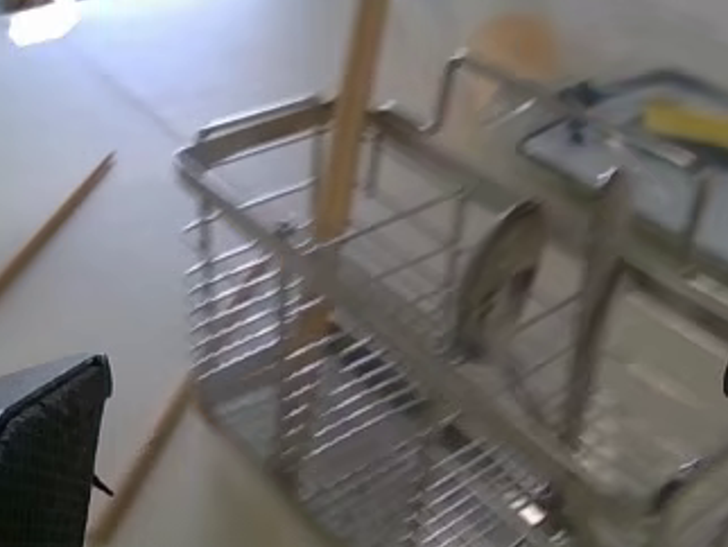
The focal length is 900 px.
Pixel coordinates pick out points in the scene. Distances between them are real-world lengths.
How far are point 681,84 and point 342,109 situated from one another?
43.7cm

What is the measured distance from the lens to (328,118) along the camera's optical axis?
343 millimetres

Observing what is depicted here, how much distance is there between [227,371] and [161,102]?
318 mm

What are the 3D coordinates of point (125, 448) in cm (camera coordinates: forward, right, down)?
(38.3, -10.5, 7.7)

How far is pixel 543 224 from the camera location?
26.4 centimetres

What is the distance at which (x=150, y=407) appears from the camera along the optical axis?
403mm

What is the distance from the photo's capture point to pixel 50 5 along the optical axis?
785 mm

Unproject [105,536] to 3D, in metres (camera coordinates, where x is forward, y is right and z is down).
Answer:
(0.345, -0.104, 0.106)

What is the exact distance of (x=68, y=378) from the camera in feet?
0.29

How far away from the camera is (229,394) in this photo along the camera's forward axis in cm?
40.1

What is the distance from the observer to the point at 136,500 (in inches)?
14.16

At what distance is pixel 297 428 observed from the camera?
0.36 m

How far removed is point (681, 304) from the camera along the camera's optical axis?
0.26m

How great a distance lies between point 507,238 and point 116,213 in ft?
1.11

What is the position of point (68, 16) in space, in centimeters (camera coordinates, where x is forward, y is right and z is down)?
(76.7, -25.6, -22.3)
